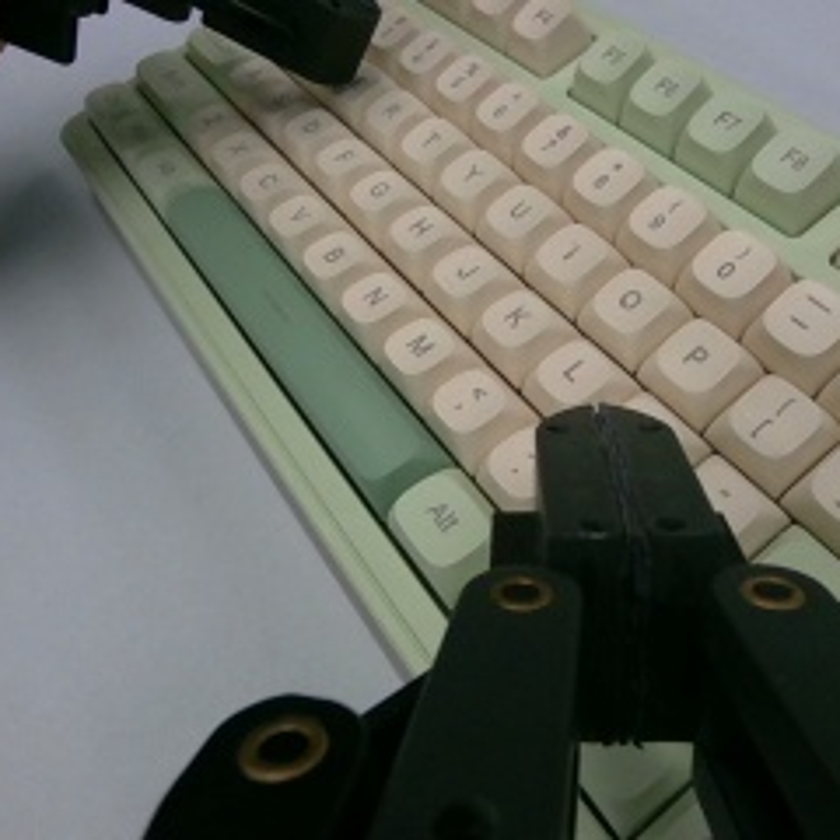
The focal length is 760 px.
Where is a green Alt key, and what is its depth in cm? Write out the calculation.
Pixel: (439, 519)
Edges: (414, 557), (488, 504)
Apparent size = √((488 − 414)² + (557 − 504)²) = 91 px
Actual size ≈ 1.6 cm
Distance = focal length × actual size / apparent size = 760 × 1.6 / 91 = 13.4 cm
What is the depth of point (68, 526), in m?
0.187
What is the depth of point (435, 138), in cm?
19.3
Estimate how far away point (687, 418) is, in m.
0.143
